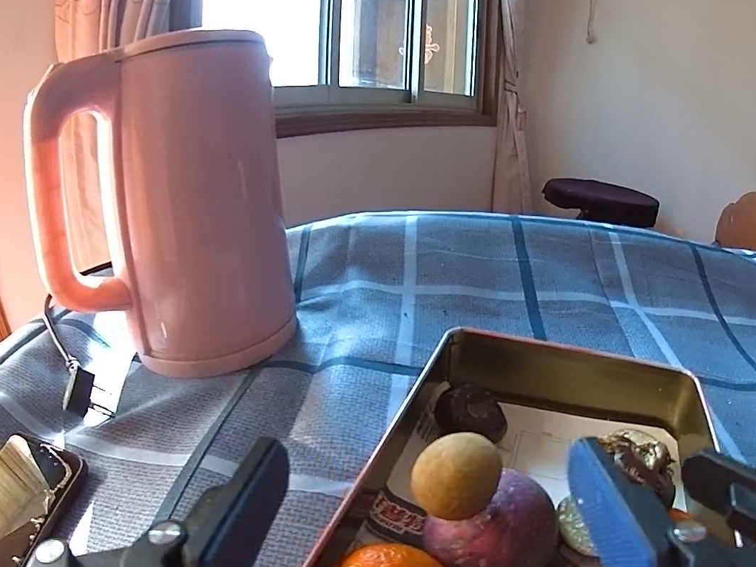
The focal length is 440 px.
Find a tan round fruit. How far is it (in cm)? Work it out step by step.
Pixel: (457, 475)
Edges: (414, 463), (497, 487)
Apparent size = √((497 − 414)² + (487 − 463)²) = 86 px
Physical size ≈ 2.6 cm
Distance = focal length × physical size ÷ apparent size = 440 × 2.6 ÷ 86 = 13.3 cm
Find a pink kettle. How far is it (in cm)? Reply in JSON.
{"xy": [203, 196], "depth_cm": 24.0}
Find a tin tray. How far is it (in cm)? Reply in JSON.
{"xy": [582, 365], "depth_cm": 23.9}
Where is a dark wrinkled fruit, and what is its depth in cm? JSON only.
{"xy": [643, 461], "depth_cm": 17.3}
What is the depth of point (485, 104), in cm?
213.9
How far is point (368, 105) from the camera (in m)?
1.445
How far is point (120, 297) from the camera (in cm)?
23.9
